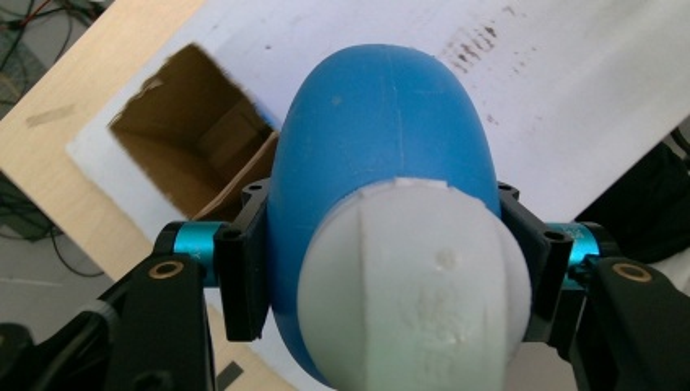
Operator: between the surface at (x=129, y=56) and the surface at (x=210, y=243) which is further from camera
Robot: The surface at (x=129, y=56).
Operator: Guess how far the surface at (x=277, y=105) is from the lens.
Robot: About 43.3cm.
Operator: The surface at (x=659, y=308) is how far from the camera?
Robot: About 6.1cm.
Operator: Which of the surface at (x=296, y=219) and the surface at (x=157, y=202) is at the greater distance from the camera?
Robot: The surface at (x=157, y=202).
Operator: How far apart, point to point, are the surface at (x=209, y=46) and the surface at (x=129, y=56)?
Robot: About 10.0cm.
Operator: For this image, determine the depth of the surface at (x=209, y=46).
Robot: About 42.9cm.
